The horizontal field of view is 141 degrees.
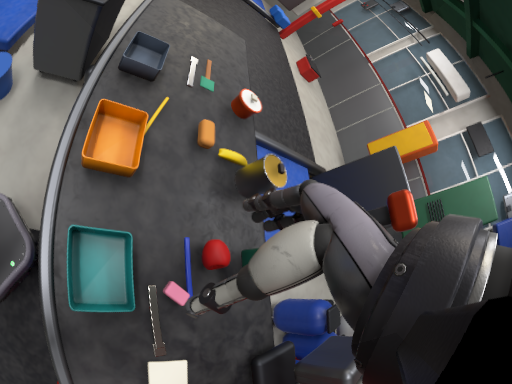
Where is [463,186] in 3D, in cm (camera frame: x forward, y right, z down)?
(225.9, 350.8, -9.3)

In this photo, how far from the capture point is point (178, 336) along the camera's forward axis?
32.3 centimetres

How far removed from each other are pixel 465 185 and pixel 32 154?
5.116m

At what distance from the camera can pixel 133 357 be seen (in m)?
0.244

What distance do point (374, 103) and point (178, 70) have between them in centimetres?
524.4

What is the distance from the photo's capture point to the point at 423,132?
9.442 feet

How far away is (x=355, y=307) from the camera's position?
53 mm

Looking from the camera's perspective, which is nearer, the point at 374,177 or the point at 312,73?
the point at 374,177

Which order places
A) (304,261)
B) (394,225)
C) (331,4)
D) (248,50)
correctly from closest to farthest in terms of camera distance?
(304,261), (394,225), (248,50), (331,4)

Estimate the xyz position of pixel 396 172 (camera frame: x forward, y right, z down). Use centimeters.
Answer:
(194.8, 156.8, -21.8)

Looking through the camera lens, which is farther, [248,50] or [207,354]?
[248,50]

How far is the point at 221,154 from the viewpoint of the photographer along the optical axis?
527mm

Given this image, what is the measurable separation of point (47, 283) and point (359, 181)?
8.582 ft

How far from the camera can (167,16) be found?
20.91 inches

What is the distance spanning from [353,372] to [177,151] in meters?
0.583

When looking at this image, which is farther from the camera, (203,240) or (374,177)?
(374,177)

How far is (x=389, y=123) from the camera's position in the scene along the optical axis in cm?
395.6

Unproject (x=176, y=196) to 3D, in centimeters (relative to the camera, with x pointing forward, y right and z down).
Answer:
(42.3, -17.0, 1.0)

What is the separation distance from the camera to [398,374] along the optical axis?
0.081 feet

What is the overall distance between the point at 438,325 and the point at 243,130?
676 millimetres

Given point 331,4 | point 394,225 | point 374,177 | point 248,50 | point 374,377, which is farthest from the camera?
point 331,4

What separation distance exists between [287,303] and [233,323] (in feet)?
4.703

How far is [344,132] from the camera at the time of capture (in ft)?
15.764
